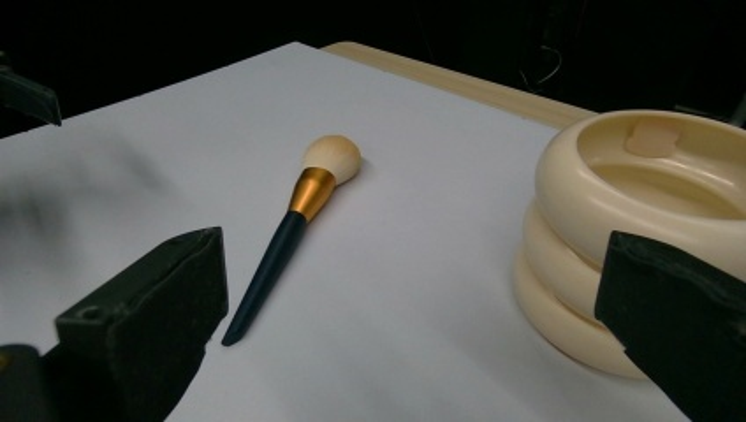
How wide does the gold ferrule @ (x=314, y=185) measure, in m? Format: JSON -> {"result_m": 0.025}
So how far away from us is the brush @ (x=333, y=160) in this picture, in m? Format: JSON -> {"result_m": 0.304}
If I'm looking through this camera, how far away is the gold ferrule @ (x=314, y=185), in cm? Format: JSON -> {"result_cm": 28.9}
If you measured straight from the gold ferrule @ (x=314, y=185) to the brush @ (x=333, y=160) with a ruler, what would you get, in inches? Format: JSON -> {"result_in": 1.1}
